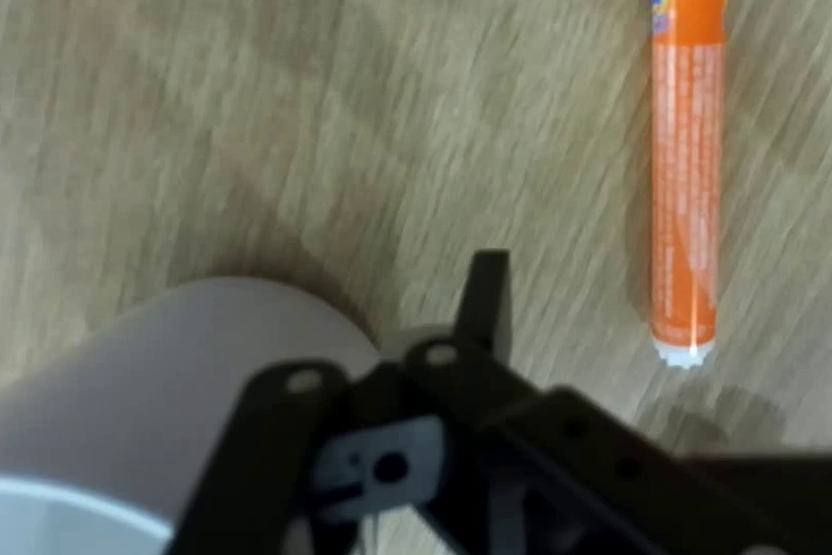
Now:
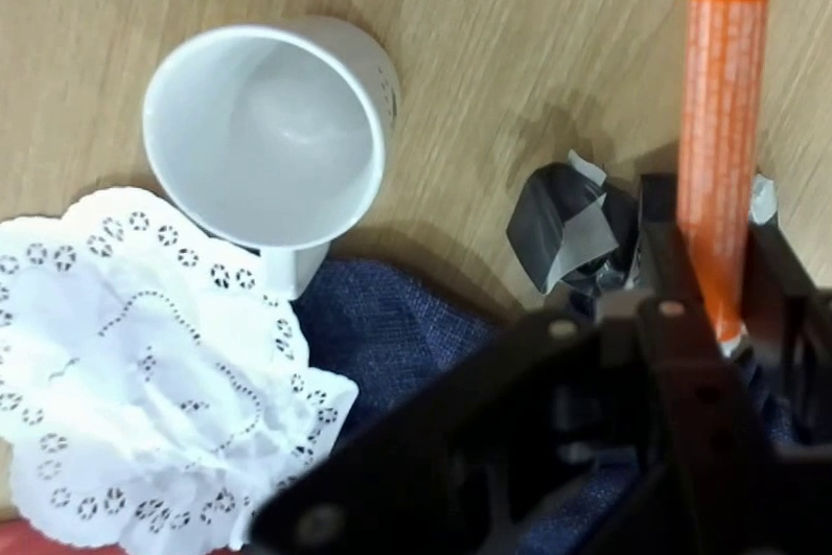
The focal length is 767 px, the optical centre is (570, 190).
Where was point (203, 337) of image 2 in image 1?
out of view
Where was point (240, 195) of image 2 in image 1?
out of view
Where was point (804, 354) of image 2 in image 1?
on the gripper
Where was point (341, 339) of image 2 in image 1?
out of view
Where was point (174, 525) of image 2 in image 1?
out of view
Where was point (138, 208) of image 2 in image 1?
out of view
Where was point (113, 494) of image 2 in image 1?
out of view
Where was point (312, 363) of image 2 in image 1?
out of view
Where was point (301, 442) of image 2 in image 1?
out of view
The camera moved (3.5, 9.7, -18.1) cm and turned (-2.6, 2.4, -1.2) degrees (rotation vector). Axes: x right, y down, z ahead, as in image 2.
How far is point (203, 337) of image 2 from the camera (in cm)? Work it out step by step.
Match in image 1: out of view, so can't triangulate
Estimated depth ≈ 42.6 cm
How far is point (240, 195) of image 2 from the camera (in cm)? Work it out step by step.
Match in image 1: out of view, so can't triangulate
Estimated depth ≈ 33.3 cm
